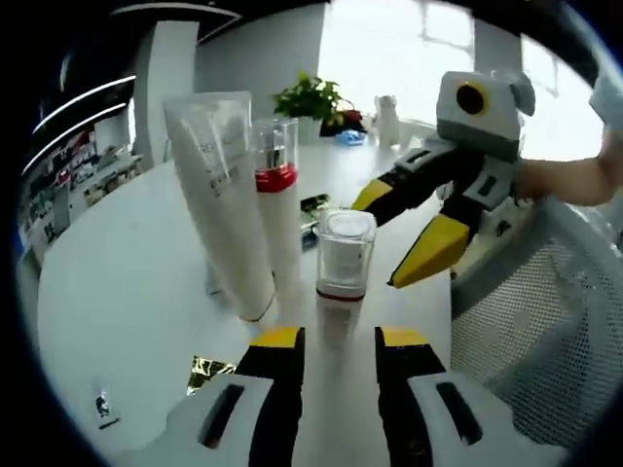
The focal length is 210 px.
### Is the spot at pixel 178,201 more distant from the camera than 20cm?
Yes

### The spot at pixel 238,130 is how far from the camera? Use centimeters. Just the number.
9.0

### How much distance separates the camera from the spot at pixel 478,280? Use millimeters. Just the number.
193

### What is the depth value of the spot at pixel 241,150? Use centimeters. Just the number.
9.7

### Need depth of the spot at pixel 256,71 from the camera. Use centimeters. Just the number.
182.7

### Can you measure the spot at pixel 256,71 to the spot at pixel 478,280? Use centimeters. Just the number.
294.1

